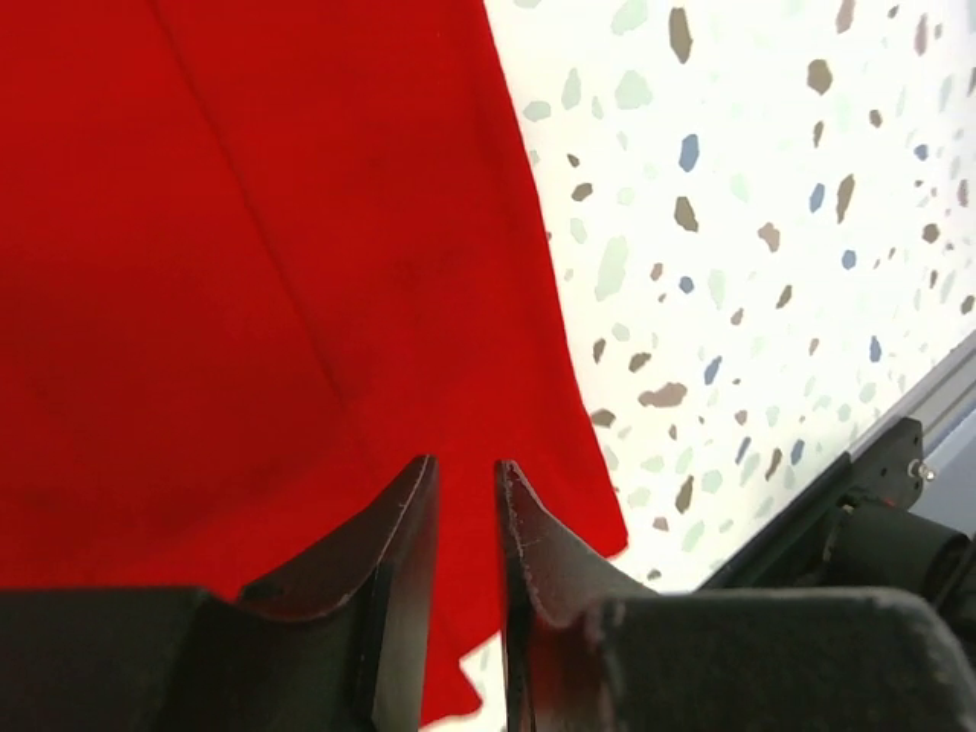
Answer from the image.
<question>How far ahead of the fingertips is the red cloth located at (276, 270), measured along the gripper's pointing direction?
[a] 16 millimeters
[b] 54 millimeters
[c] 29 millimeters</question>
<answer>b</answer>
<question>Sideways adjustment for the red cloth?
[a] right by 55 millimeters
[b] left by 55 millimeters</question>
<answer>b</answer>
